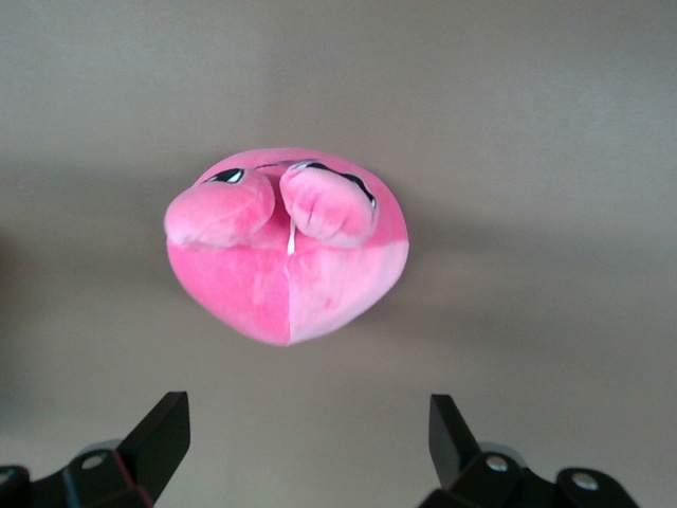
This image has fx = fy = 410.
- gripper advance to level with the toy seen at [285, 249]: 87 mm.
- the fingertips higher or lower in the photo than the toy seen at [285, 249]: Lower.
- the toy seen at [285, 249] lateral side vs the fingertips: Left.
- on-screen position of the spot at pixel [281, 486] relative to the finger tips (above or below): Below.
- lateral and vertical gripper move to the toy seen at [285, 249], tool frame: Left 22 mm; up 54 mm.
